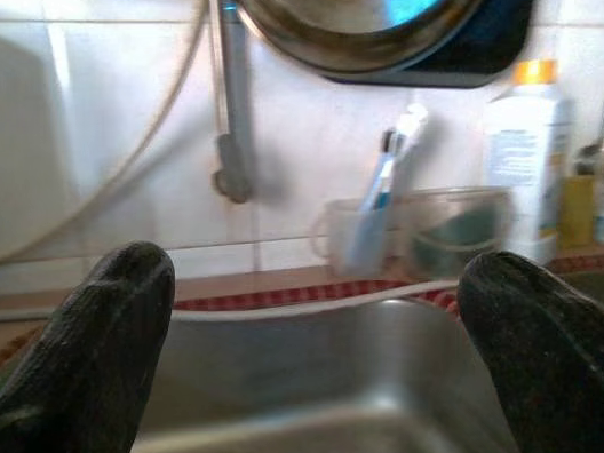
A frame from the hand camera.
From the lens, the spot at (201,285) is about 49.9 cm away.
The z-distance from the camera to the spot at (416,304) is 46.8 cm.
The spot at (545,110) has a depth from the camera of 47.7 cm.
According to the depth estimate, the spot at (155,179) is 48.2 cm from the camera.
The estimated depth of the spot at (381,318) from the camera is 47.6 cm.
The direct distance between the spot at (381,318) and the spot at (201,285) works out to 19.4 cm.
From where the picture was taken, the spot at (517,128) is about 49.6 cm away.
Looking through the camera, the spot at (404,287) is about 47.4 cm away.
